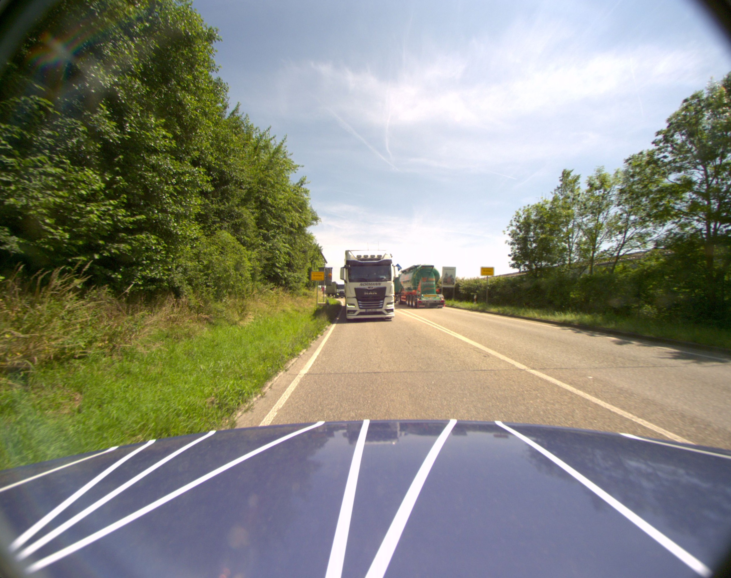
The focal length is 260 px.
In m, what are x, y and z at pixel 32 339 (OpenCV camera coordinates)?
(-4.66, 0.66, 3.57)

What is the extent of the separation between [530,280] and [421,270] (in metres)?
7.63

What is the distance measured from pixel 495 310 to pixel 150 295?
17566 millimetres

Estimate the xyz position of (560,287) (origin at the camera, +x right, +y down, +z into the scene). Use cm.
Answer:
(1126, -26, 1495)

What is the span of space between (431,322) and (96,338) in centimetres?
1191

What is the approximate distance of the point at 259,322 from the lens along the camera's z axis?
10.7 metres

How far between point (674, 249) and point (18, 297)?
1770cm

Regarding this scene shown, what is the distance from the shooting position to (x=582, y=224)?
583 inches

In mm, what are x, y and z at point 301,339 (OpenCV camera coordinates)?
(-1992, 1441, 7852)

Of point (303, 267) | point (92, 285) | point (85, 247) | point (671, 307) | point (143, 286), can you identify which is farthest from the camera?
point (303, 267)

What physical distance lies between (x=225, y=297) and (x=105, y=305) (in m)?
4.02

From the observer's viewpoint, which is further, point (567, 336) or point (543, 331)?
point (543, 331)

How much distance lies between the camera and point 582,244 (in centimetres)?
1429

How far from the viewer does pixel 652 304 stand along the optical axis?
12.3m

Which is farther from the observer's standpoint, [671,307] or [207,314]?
[671,307]

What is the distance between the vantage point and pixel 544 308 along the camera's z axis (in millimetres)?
16281

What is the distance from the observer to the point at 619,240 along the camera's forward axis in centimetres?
1292

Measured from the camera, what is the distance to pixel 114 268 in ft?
21.4

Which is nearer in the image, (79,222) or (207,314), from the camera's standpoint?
(79,222)

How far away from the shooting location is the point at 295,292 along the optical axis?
22813mm

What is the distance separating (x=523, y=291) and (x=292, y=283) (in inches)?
667

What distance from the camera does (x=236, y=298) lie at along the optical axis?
9.77 metres

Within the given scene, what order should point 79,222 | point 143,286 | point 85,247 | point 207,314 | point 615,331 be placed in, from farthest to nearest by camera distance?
point 615,331 > point 207,314 > point 143,286 > point 85,247 > point 79,222
